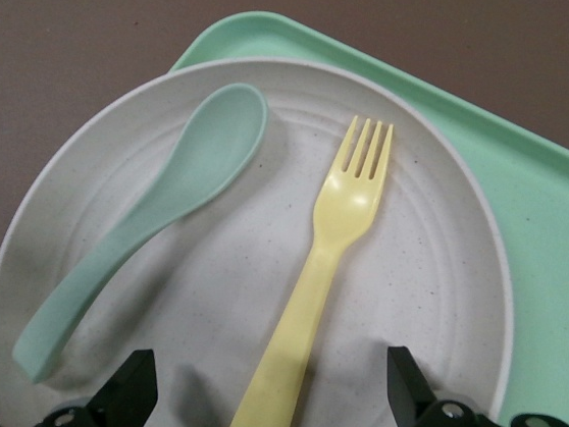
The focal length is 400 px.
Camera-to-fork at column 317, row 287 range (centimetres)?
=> Approximately 15.7 cm.
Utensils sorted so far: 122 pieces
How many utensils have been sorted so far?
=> So far, 122 pieces have been sorted.
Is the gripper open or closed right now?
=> The gripper is open, with its two black fingers spread well apart.
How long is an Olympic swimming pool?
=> An Olympic swimming pool is 50 metres long.
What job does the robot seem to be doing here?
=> It seems to be handling tableware, perhaps setting out or picking up the utensils.
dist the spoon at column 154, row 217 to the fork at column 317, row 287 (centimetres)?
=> 7.0 cm or so.
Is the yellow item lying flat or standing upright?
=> It is lying down rather than standing upright.
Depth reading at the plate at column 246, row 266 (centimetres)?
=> 17.1 cm.
